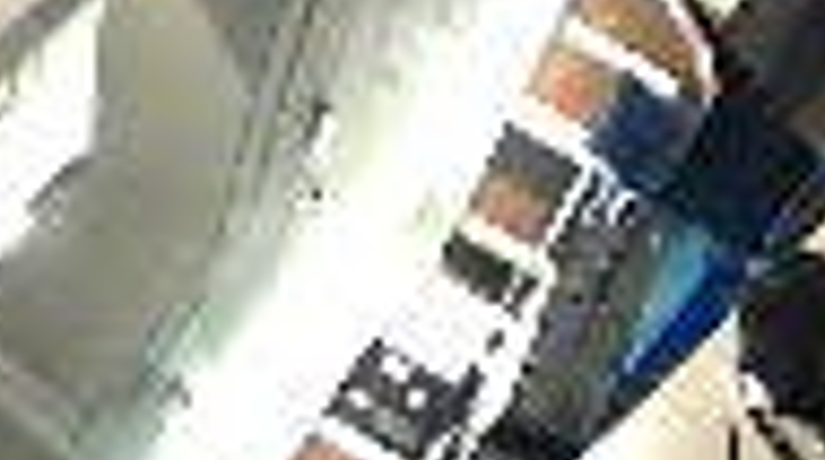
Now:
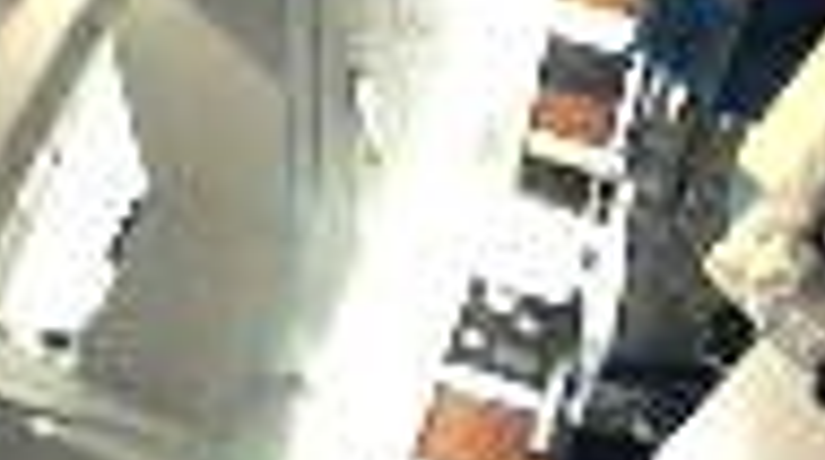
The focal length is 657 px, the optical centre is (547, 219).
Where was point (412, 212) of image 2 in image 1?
[335, 257]
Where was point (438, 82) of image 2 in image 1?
[395, 139]
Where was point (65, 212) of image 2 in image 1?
[5, 149]
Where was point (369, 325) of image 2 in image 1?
[263, 354]
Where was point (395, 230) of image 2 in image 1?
[314, 269]
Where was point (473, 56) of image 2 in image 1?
[433, 124]
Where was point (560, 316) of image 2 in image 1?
[451, 394]
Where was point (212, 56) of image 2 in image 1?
[194, 46]
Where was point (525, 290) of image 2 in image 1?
[422, 363]
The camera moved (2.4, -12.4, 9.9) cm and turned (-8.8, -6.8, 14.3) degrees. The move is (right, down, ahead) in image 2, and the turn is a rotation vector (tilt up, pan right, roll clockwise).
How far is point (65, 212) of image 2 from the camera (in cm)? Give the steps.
In image 1: (5, 149)
Lens distortion: too large to triangulate
Depth by eye: about 430.2 cm
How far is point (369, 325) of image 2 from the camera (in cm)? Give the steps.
In image 1: (263, 354)
Lens distortion: too large to triangulate
Depth by eye: about 534.0 cm
